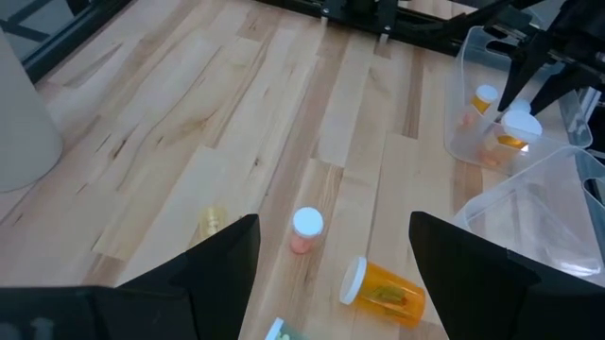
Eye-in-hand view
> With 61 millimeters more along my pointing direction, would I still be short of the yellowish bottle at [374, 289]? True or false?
true
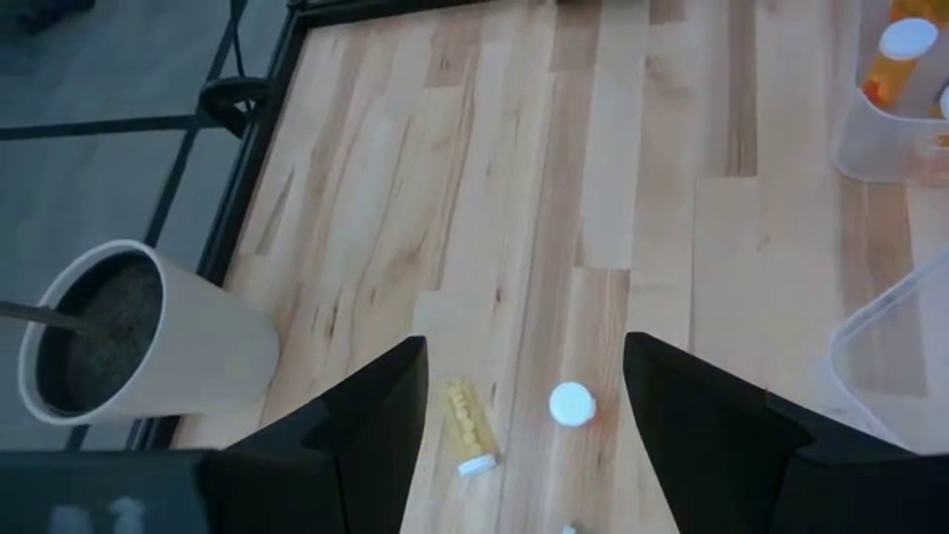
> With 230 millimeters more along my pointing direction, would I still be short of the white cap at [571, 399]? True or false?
false
